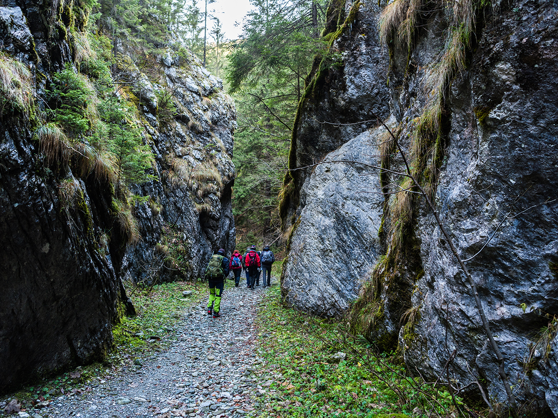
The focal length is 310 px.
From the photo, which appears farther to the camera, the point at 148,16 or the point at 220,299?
the point at 148,16

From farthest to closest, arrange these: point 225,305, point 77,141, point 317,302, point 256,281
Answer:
point 256,281 → point 225,305 → point 317,302 → point 77,141

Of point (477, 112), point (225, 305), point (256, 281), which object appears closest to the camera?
point (477, 112)

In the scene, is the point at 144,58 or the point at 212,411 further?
the point at 144,58

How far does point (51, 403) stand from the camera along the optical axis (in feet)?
15.0

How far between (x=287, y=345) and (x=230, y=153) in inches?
716

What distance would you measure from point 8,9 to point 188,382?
24.0ft

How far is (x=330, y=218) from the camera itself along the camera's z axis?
9.34 metres

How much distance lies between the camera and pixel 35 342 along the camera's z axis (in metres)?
4.86

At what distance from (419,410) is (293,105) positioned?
14.8m

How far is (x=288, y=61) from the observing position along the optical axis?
12.2m

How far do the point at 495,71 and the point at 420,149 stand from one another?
1.66 meters

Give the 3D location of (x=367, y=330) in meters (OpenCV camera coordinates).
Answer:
(1.75, 2.42, 6.22)

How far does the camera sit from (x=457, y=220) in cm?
401

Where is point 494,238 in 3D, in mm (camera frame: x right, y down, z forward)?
(2415, 332, 3550)

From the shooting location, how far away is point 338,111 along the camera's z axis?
10379mm

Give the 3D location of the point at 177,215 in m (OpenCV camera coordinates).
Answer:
(-5.55, 0.36, 16.80)

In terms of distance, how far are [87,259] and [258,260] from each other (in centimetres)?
1056

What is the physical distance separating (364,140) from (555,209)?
653 centimetres

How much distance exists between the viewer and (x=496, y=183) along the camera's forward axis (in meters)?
3.58

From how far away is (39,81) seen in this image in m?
5.70

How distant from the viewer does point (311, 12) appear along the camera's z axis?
13340 mm
